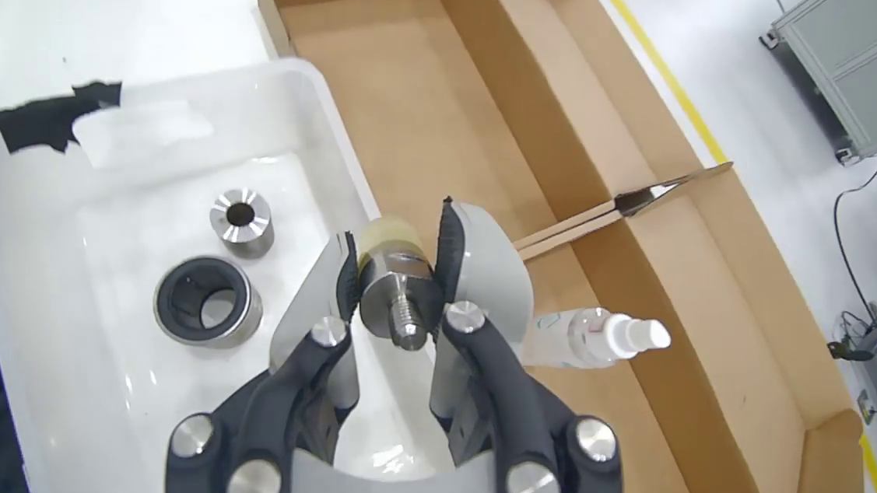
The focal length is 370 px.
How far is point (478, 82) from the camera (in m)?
0.402
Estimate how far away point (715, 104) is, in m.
1.637
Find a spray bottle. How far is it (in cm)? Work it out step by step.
Position in the image: (584, 338)
Edges: (596, 307), (596, 367)
Apparent span = 367 - 307 = 60 px
Real span: about 3.8 cm
Distance = focal length * real span / apparent span = 370 * 3.8 / 60 = 23.4 cm
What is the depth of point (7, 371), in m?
0.154
